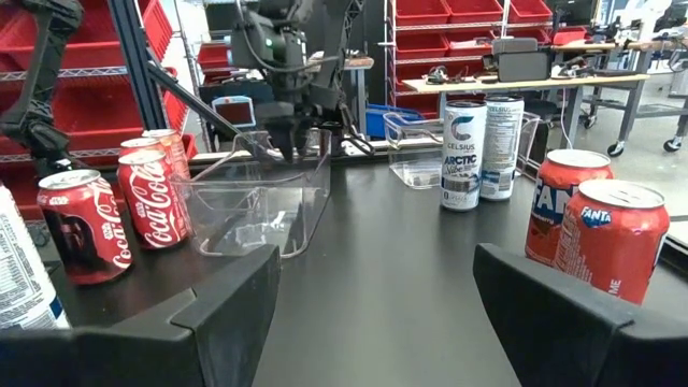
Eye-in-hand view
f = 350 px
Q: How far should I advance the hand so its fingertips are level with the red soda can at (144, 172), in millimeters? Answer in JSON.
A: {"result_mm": 311}
